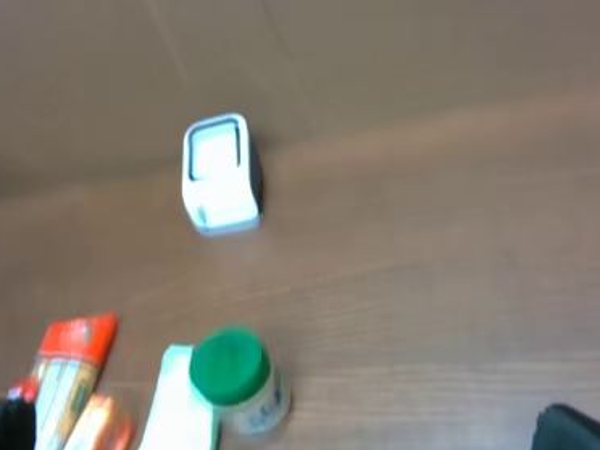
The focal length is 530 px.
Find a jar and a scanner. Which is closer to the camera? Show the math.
Jar: at (234, 376), depth ≈ 41.7 cm
Scanner: at (218, 175), depth ≈ 64.2 cm
Depths: 41.7 < 64.2
Answer: jar
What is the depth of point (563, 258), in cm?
48.8
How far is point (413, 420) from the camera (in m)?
0.431
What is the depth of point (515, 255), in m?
0.507
